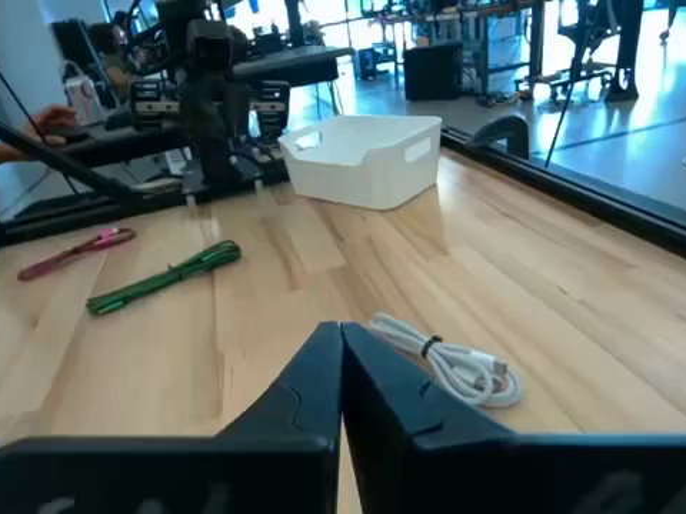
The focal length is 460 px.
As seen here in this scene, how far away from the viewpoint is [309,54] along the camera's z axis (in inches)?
41.16

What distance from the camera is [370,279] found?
1.433ft

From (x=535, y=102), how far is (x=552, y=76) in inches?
13.04

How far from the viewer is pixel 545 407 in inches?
11.19

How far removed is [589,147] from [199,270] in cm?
327.0

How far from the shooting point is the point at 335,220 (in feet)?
1.854

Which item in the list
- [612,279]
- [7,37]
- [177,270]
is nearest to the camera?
[612,279]

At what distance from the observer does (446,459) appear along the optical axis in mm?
51

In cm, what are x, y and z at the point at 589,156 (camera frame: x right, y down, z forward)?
(151.8, -62.5, 299.9)

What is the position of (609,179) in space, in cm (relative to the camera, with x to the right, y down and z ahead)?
(145.0, -42.6, 265.6)

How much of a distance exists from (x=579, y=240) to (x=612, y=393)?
0.199 metres

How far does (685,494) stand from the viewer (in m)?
0.038

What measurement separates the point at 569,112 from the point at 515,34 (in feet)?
4.430

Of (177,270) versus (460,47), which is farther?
(460,47)

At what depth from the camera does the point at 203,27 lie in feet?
1.621

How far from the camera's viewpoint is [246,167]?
71.8 centimetres

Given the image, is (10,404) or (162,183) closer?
(10,404)

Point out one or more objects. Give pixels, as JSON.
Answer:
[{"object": "silver cable", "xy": [446, 356]}]
